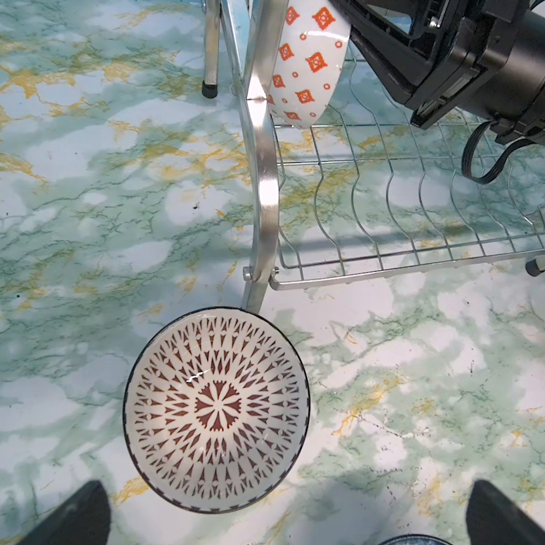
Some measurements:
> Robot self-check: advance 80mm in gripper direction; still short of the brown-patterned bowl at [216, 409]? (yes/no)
Yes.
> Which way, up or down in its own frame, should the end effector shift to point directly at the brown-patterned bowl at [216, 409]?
Down.
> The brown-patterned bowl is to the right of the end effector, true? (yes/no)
No.
